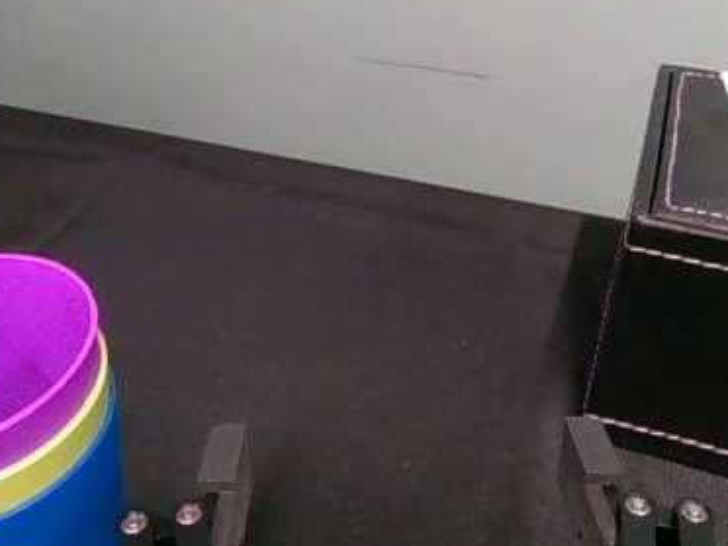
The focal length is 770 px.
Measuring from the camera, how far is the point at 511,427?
0.942ft

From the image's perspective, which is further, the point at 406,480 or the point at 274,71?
the point at 274,71

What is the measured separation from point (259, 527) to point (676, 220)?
16.0 centimetres

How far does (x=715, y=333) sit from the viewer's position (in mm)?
237

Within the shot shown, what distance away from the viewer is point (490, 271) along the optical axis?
36.0 cm

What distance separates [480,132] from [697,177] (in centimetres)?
44.4

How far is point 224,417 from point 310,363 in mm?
42

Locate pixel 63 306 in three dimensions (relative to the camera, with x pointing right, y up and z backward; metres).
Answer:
(-0.074, -0.008, -0.190)

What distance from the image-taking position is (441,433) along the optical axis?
0.933ft

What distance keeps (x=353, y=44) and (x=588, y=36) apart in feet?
0.663

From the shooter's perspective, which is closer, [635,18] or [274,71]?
[635,18]

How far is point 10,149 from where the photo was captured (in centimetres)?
44.7

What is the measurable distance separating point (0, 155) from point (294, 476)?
29.1 cm

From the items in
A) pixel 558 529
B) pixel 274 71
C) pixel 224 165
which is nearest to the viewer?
pixel 558 529

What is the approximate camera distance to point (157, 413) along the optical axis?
291 millimetres

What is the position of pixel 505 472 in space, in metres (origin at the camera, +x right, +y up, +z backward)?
(0.049, -0.068, -0.271)

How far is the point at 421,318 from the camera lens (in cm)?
33.3

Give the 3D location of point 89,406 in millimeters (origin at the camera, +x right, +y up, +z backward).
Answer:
(-60, -29, -170)

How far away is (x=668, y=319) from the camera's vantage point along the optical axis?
9.45 inches

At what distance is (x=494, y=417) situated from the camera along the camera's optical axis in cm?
29.0

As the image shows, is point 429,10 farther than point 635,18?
Yes

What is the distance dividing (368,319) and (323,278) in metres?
0.034

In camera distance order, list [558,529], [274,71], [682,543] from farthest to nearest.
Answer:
[274,71] > [558,529] > [682,543]
